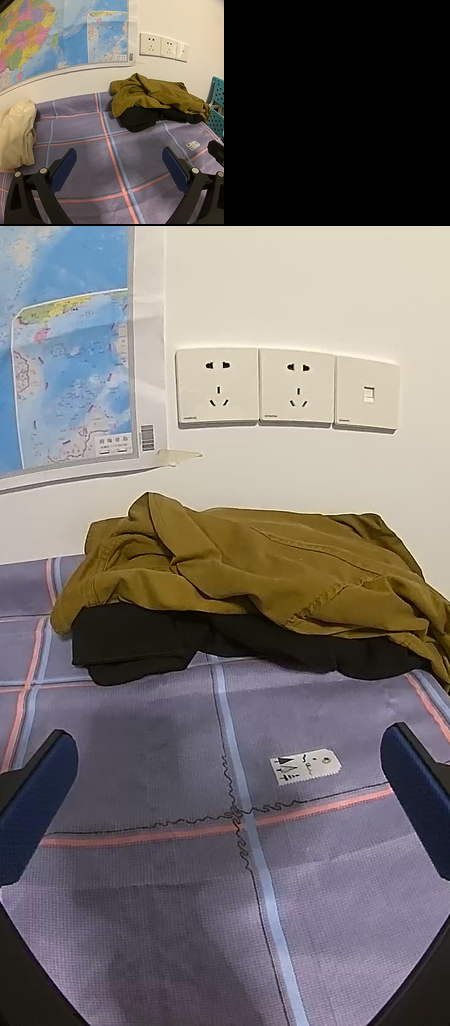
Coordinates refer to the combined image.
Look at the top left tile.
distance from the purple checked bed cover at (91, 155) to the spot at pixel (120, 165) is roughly six centimetres
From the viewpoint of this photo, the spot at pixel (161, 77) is forty centimetres away.
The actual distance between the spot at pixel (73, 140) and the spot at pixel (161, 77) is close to forty centimetres.
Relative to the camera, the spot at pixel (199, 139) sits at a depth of twenty-three centimetres.
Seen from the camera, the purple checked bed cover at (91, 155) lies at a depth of twenty-one centimetres.
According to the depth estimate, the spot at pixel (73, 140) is twenty-four centimetres from the camera.
